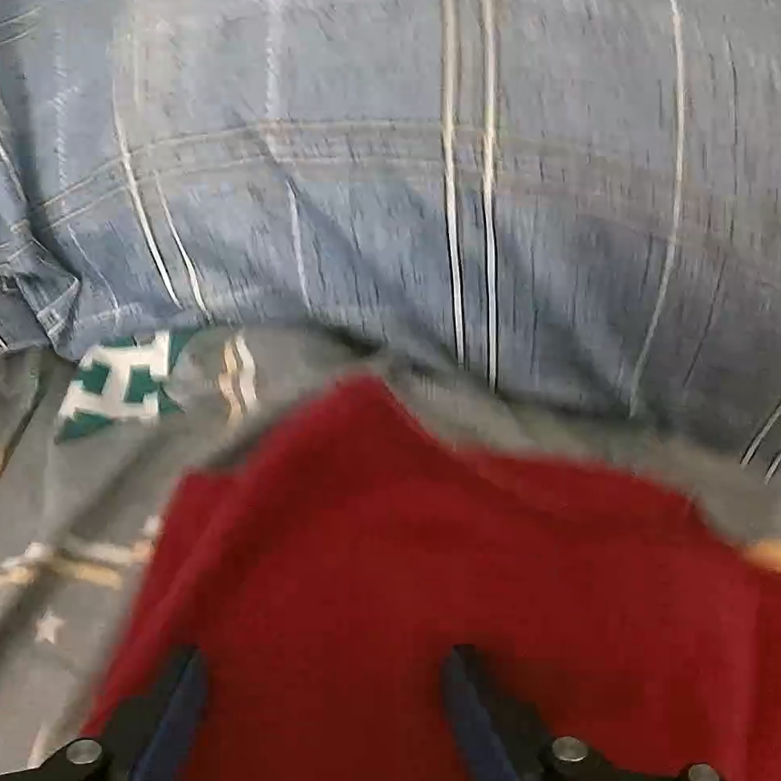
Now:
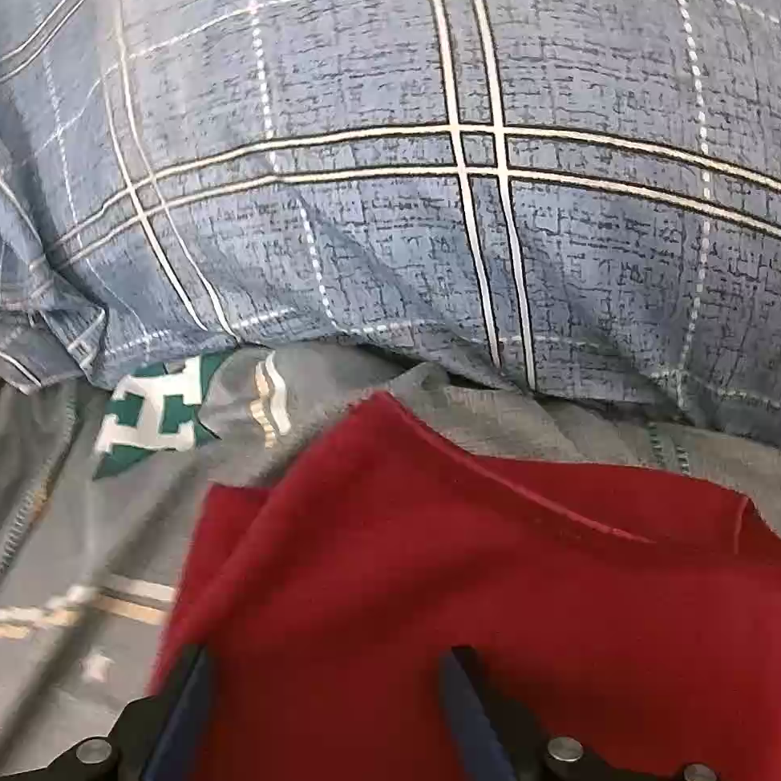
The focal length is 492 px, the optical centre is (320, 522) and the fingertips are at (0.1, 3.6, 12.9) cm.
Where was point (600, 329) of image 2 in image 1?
[563, 332]
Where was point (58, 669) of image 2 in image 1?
[8, 629]
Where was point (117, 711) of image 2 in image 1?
[73, 679]
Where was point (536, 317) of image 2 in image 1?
[503, 315]
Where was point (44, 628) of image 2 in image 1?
out of view
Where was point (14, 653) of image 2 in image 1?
out of view
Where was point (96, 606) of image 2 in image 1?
[51, 567]
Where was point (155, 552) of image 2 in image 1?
[114, 516]
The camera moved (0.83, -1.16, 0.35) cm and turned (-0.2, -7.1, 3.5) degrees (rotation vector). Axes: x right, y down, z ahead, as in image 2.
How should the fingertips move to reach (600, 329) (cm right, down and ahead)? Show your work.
Same point in image 1: (563, 332)
Lens distortion: too large to triangulate
Depth: about 16.0 cm
Right of the camera: about 11.0 cm
Down from the camera: about -7.6 cm
From the fingertips = (right, down, depth) - fingertips = (11.0, -7.6, 16.0) - (0.1, 3.6, 12.9) = (10.9, -11.2, 3.1) cm
Is that point where the fingertips would close? no
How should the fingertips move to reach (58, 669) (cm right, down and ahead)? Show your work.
Same point in image 1: (8, 629)
Lens distortion: too large to triangulate
Depth: about 18.2 cm
Right of the camera: about -11.2 cm
Down from the camera: about 6.3 cm
From the fingertips = (right, down, depth) - fingertips = (-11.2, 6.3, 18.2) - (0.1, 3.6, 12.9) = (-11.3, 2.7, 5.3) cm
Is that point where the fingertips would close? no
